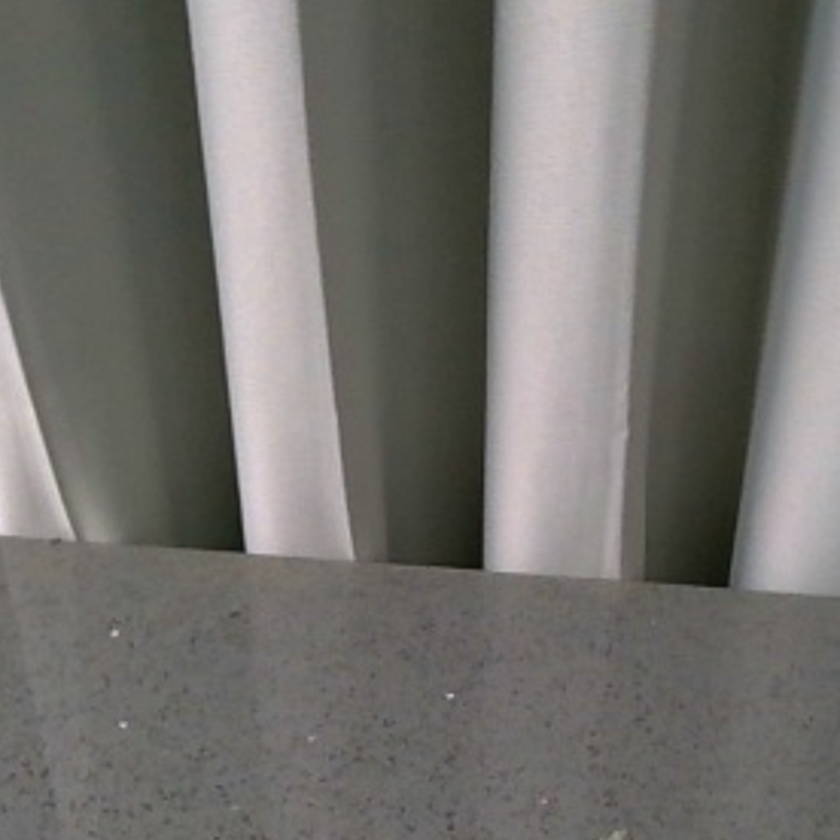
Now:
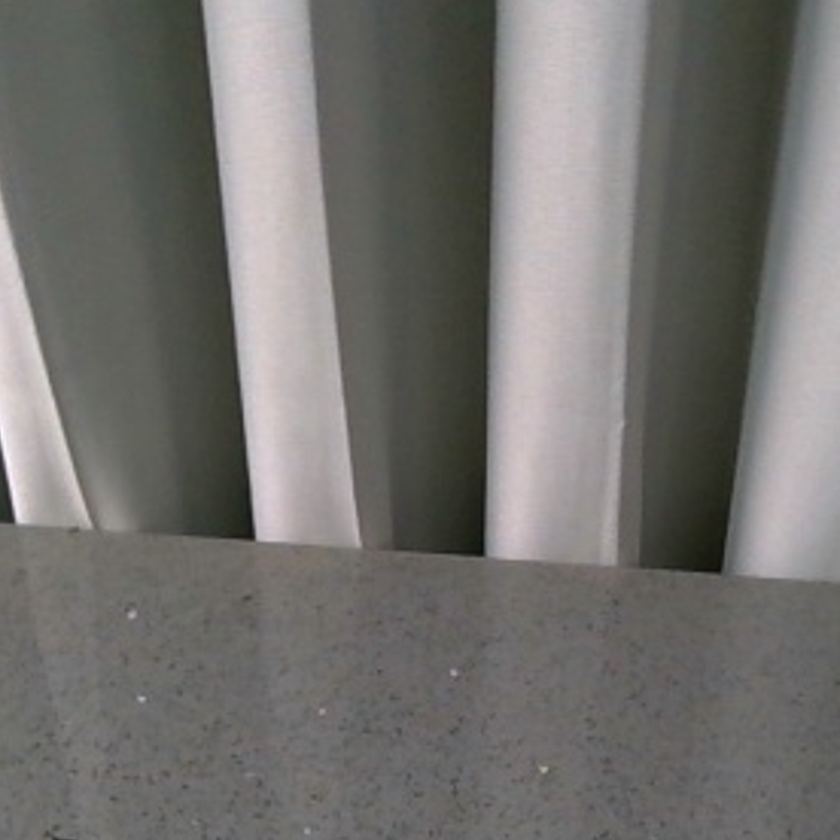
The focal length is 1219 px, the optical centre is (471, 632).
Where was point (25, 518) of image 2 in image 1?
[6, 530]
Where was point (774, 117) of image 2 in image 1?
[786, 114]
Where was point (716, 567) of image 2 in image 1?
[723, 581]
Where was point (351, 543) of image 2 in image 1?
[344, 555]
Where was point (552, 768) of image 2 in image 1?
[552, 800]
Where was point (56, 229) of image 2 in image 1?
[33, 231]
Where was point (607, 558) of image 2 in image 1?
[609, 572]
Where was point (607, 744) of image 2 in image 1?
[609, 773]
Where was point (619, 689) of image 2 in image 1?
[622, 713]
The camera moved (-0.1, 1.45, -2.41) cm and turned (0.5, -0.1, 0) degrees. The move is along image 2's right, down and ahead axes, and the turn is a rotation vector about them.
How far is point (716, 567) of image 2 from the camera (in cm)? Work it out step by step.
In image 1: (723, 581)
Lens distortion: small
Corrected for the turn = (723, 581) rotated by (-0.5, 0.1, 0) degrees = (725, 592)
Disparity in y = 592 - 567 = 25 px
Pixels from centre = 592 - 632 = -40 px
Depth = (focal length × move down - pixels from centre × move ahead) / disparity = (1219 × 1.45 - (-40) × (-2.41)) / 25 = (1767.55 - 96.4) / 25 = 1671.15 / 25 = 66.8 cm
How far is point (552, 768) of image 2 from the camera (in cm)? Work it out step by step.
In image 1: (552, 800)
Lens distortion: small
Corrected for the turn = (552, 800) rotated by (-0.5, 0.1, 0) degrees = (554, 811)
Disparity in y = 811 - 768 = 43 px
Pixels from centre = 811 - 632 = 179 px
Depth = (focal length × move down - pixels from centre × move ahead) / disparity = (1219 × 1.45 - 179 × (-2.41)) / 43 = (1767.55 - (-431.39)) / 43 = 2198.94 / 43 = 51.1 cm
